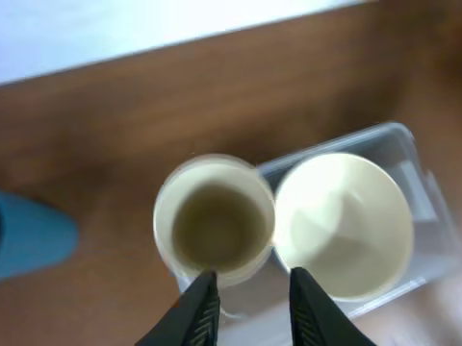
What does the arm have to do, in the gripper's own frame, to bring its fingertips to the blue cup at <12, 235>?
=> 0.205 m left, 0.089 m down and 0.138 m forward
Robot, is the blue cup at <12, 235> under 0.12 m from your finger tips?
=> no
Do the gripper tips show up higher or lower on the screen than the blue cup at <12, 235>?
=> lower
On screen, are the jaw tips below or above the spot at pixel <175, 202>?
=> below
